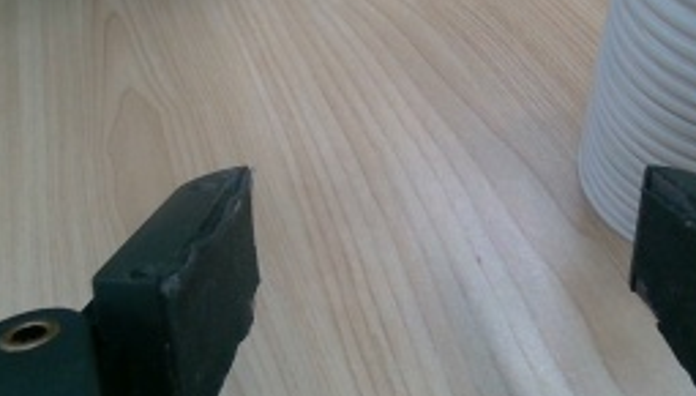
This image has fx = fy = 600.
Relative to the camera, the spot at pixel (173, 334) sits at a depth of 0.069m.
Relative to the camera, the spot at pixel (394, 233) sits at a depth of 0.195m.
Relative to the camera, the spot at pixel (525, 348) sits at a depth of 0.166m.
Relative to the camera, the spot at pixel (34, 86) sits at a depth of 0.275m.
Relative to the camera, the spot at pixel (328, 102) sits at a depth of 0.234m.
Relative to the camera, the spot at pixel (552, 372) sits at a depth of 0.161m.
